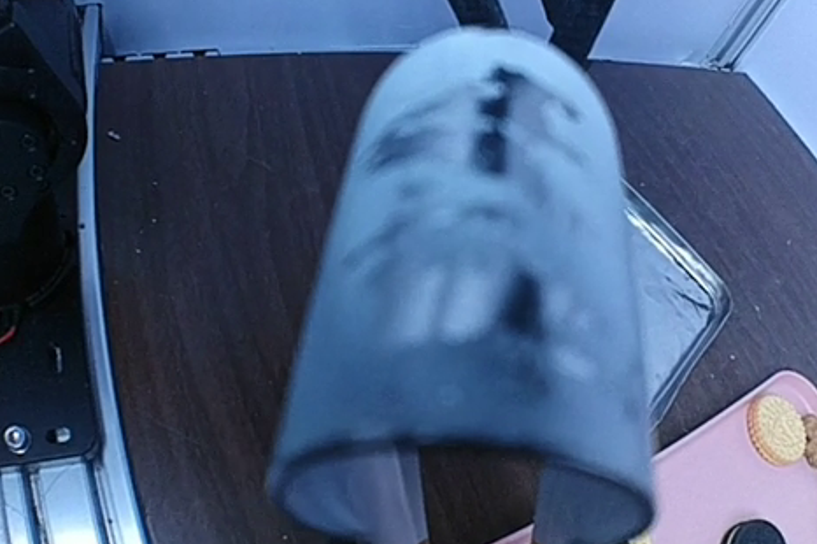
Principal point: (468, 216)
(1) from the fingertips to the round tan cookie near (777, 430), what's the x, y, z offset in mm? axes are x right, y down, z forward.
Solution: (192, 80, 229)
